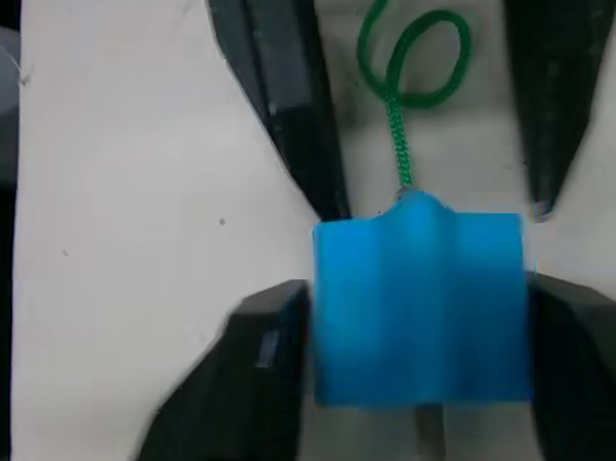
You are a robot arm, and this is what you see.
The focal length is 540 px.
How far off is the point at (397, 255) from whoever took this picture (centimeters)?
About 8.2 cm
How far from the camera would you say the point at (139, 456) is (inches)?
About 2.5 in
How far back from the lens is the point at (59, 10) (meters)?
About 0.133 m
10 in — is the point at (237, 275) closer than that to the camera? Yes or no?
Yes
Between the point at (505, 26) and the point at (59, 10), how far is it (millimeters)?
About 101 mm
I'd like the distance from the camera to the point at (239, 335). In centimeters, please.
About 7.8 cm
